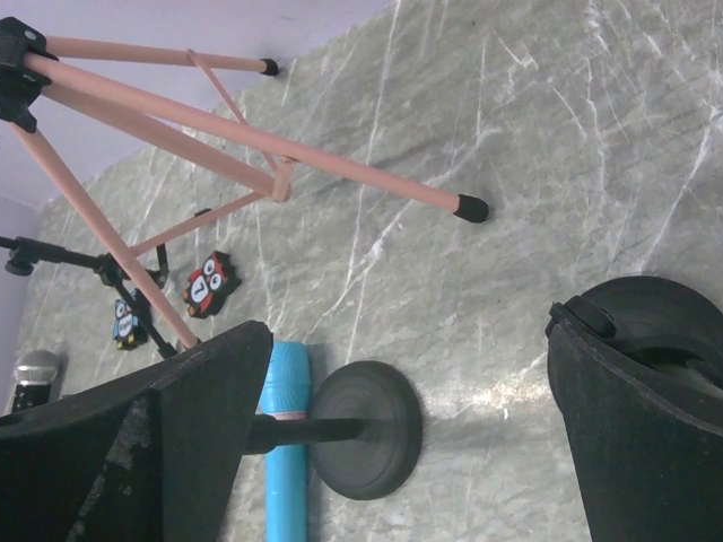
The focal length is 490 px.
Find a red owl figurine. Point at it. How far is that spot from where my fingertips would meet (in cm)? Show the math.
Where the fingertips would meet: pixel (406, 330), depth ≈ 14.9 cm
Red owl figurine: pixel (211, 281), depth ≈ 53.8 cm
Forward = object depth − fingertip depth = 53.8 − 14.9 = 38.9 cm
Right of the fingertips ≈ -23.0 cm
Down from the fingertips ≈ -0.4 cm
Distance = √(forward² + right² + down²) = √(38.9² + (-23.0)² + (-0.4)²) = 45.2 cm
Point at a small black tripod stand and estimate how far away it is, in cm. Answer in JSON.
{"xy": [98, 264], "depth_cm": 52.9}
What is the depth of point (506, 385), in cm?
35.7
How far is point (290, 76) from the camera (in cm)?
57.9
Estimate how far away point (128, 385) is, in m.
0.091
